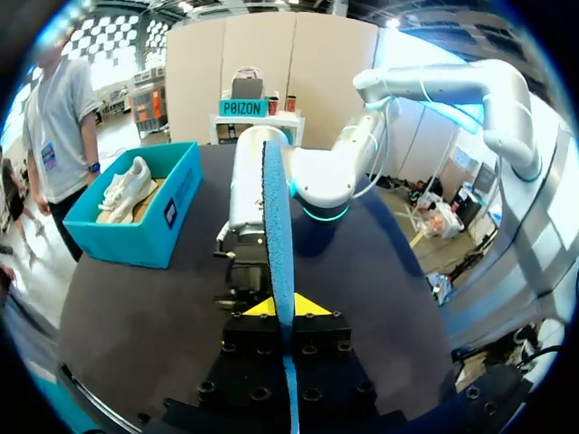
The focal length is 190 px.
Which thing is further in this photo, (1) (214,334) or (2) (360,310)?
(2) (360,310)

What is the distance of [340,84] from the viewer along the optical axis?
149.0cm

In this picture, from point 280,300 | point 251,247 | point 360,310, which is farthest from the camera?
point 360,310

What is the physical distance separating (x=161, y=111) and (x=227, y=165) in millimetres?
3634

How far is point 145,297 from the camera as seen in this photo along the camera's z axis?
0.290m

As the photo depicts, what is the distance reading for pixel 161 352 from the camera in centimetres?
22.4

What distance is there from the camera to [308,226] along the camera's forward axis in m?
0.497

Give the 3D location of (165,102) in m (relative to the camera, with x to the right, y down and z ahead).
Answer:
(-2.454, -2.381, 2.684)

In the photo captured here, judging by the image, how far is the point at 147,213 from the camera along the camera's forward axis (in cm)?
27.0

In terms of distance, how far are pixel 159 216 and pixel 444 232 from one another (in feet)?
7.991

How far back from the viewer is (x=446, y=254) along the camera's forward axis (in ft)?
5.039

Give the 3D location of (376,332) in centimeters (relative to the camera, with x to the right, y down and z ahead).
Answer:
(17.8, 22.2, 30.8)

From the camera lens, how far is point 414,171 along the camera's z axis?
7.130 ft

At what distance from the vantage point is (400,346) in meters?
0.281

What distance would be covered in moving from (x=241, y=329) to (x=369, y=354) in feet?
1.101

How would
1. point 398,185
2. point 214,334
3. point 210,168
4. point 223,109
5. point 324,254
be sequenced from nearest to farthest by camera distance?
1. point 214,334
2. point 324,254
3. point 210,168
4. point 223,109
5. point 398,185

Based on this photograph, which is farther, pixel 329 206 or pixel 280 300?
pixel 329 206

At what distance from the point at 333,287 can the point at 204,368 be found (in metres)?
0.298

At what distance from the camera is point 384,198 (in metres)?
2.061

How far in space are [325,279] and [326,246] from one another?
9.3 centimetres

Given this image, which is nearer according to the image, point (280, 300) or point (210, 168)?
point (280, 300)

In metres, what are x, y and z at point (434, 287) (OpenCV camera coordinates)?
(0.854, 0.386, 0.824)

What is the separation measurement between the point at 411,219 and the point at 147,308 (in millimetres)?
2308
